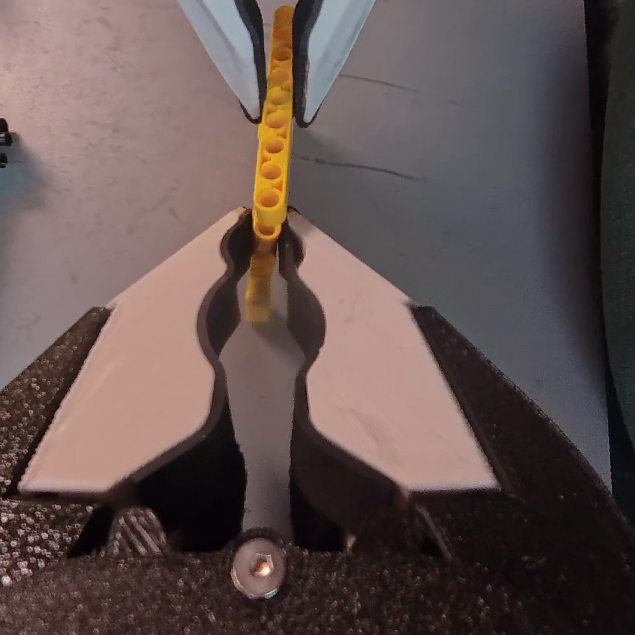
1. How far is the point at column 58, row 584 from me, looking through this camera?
Depth: 5.2 cm.
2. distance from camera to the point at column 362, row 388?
Around 8.2 cm.
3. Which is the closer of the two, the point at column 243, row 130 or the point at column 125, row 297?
The nearer one is the point at column 125, row 297.
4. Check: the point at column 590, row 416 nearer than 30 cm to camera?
yes
